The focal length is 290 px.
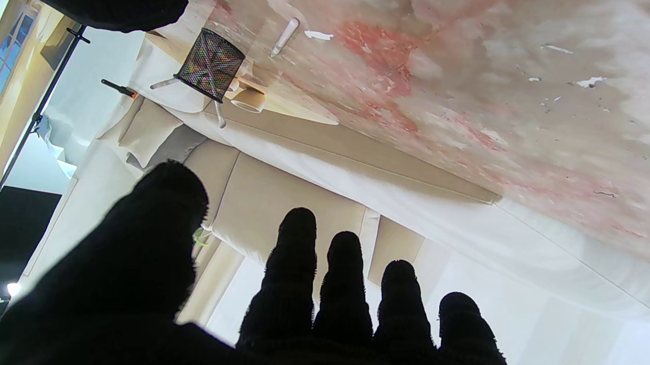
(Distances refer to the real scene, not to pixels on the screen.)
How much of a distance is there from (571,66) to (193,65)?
52.3cm

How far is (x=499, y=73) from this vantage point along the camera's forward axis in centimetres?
18.2

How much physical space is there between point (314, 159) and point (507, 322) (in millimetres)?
457

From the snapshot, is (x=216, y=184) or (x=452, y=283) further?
(x=216, y=184)

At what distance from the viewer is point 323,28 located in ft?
0.832

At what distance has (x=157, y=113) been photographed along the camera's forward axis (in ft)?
2.698

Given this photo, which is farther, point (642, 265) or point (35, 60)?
point (35, 60)

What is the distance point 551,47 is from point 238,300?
703mm

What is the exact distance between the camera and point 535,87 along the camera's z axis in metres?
0.175

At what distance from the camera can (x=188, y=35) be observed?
0.604 m

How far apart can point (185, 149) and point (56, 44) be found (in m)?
0.893

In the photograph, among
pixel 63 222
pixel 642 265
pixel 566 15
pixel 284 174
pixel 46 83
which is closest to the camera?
pixel 566 15

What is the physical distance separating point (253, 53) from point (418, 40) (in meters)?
0.332

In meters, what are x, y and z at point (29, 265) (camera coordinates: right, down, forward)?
(-0.894, 0.252, 0.855)

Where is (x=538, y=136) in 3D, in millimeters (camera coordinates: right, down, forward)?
(173, -37, 230)

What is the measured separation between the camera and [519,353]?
0.426m

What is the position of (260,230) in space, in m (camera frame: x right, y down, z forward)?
(-0.148, 0.109, 0.656)

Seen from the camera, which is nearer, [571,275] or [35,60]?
[571,275]

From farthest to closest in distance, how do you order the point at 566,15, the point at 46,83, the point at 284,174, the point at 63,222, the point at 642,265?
the point at 46,83
the point at 63,222
the point at 284,174
the point at 642,265
the point at 566,15

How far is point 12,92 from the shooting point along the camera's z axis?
1196mm

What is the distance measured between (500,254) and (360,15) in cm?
44.9

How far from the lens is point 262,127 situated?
0.719 meters

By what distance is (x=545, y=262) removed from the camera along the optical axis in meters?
0.449
